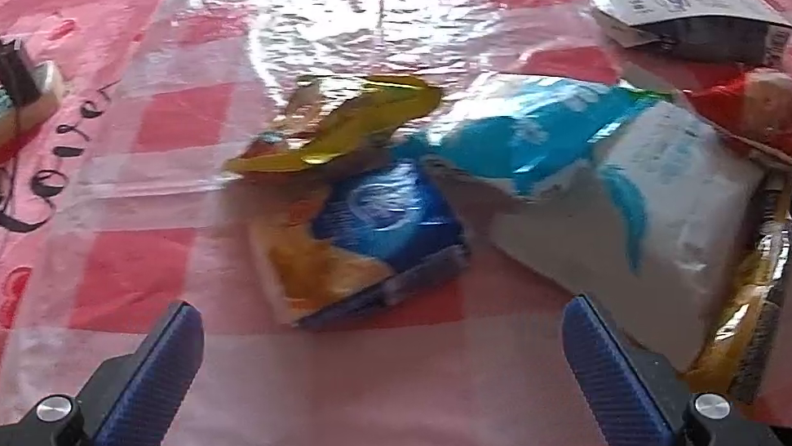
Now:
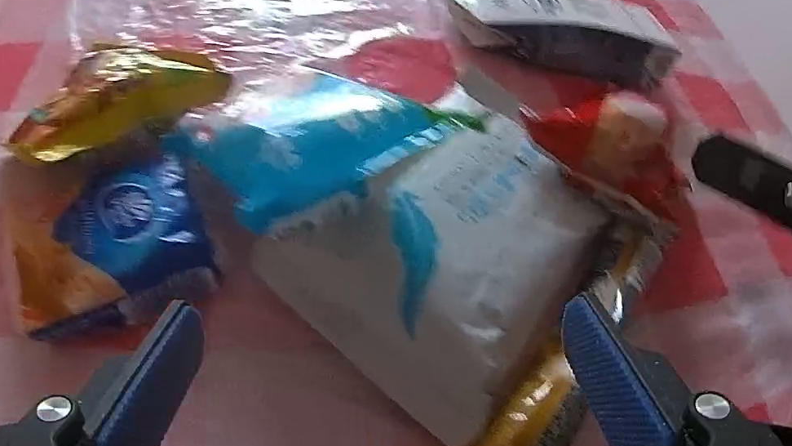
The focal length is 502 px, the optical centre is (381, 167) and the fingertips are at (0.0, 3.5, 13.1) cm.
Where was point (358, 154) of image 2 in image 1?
[587, 127]
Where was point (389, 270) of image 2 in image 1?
[612, 225]
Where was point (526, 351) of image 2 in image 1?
[722, 282]
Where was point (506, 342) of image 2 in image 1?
[709, 273]
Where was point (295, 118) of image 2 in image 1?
[533, 107]
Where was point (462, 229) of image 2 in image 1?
[661, 188]
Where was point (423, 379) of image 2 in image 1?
[652, 310]
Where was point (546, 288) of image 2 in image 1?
[730, 229]
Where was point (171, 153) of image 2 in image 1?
[403, 157]
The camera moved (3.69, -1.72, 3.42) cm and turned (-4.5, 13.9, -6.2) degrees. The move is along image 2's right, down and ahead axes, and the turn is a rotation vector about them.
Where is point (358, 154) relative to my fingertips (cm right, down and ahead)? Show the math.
Same point in image 1: (587, 127)
Lens distortion: too large to triangulate
Estimated depth ~ 13.1 cm
Right of the camera = (x - centre x) * depth / focal length = (358 - 381) * 13.1 / 502 = -0.6 cm
Down from the camera = (y - centre y) * depth / focal length = (154 - 167) * 13.1 / 502 = -0.3 cm
Offset = (right, down, depth) - fingertips = (-0.6, -0.3, 13.1) - (0.0, 3.5, 13.1) = (-0.6, -3.8, 0.0) cm
Would the fingertips close on that exact spot? no
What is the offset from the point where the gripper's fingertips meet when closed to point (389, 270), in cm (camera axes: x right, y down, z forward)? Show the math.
Same point in image 1: (612, 225)
Lens distortion: too large to triangulate
Estimated depth ~ 15.0 cm
Right of the camera = (x - centre x) * depth / focal length = (389 - 381) * 15.0 / 502 = 0.2 cm
Down from the camera = (y - centre y) * depth / focal length = (270 - 167) * 15.0 / 502 = 3.1 cm
Offset = (right, down, depth) - fingertips = (0.2, 3.1, 15.0) - (0.0, 3.5, 13.1) = (0.2, -0.4, 1.9) cm
Would the fingertips close on that exact spot? no
